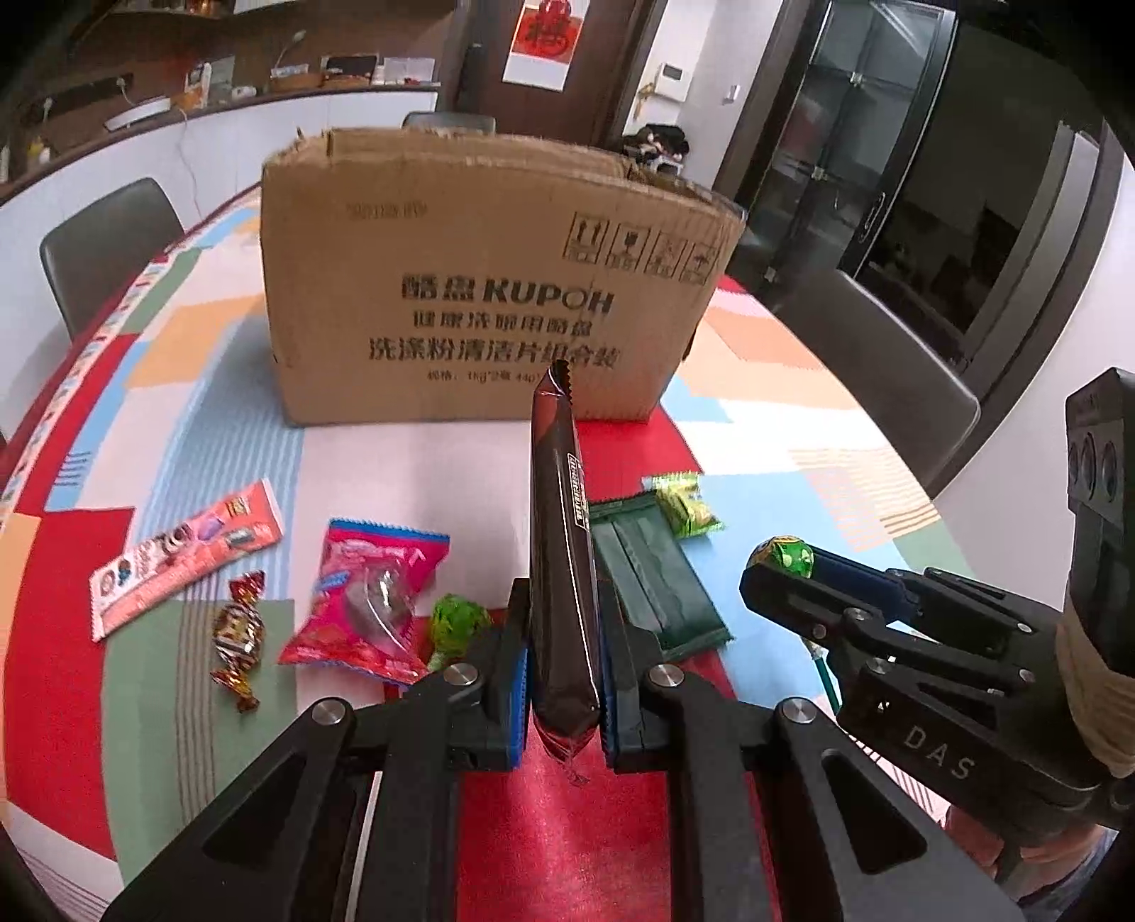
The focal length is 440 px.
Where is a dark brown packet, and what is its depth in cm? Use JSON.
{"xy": [565, 609], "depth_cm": 9.3}
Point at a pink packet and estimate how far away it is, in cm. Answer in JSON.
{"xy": [360, 625], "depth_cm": 13.6}
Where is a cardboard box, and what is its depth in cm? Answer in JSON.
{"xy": [431, 267], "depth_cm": 16.7}
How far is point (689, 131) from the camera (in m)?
1.632
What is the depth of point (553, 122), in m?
1.770
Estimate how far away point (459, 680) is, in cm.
7.8
